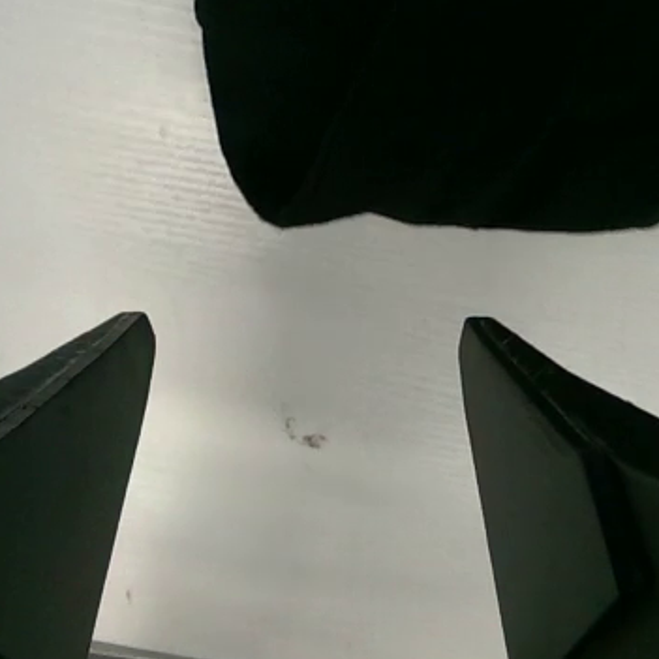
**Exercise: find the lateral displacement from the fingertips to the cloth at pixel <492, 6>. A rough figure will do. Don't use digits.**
Right four centimetres

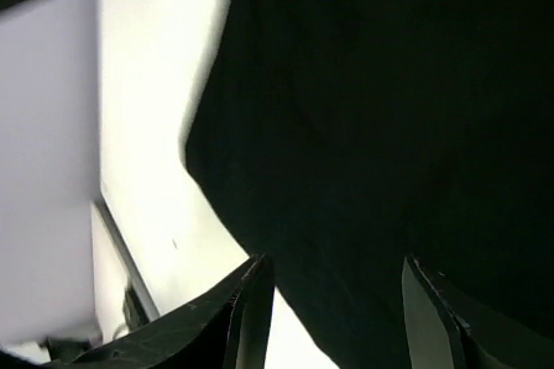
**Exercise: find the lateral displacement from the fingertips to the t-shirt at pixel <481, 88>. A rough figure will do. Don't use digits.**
Right five centimetres

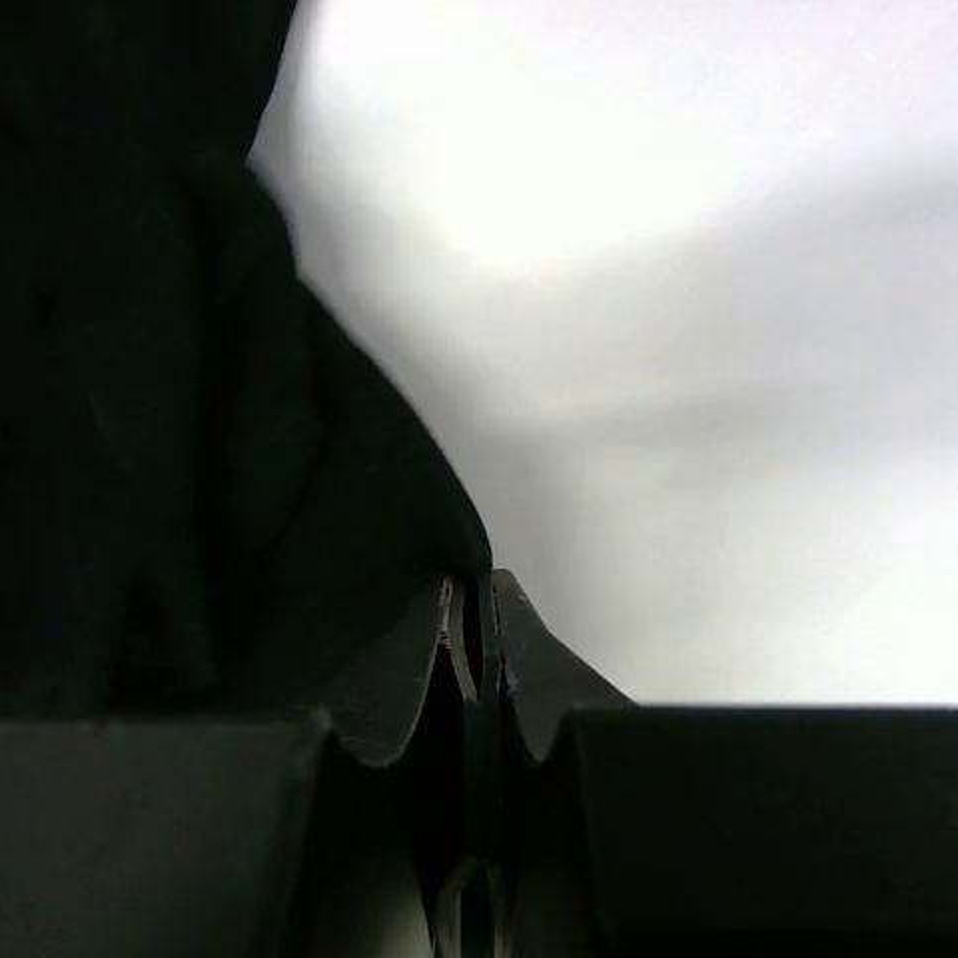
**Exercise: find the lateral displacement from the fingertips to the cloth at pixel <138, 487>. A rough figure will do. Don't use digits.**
Left seven centimetres

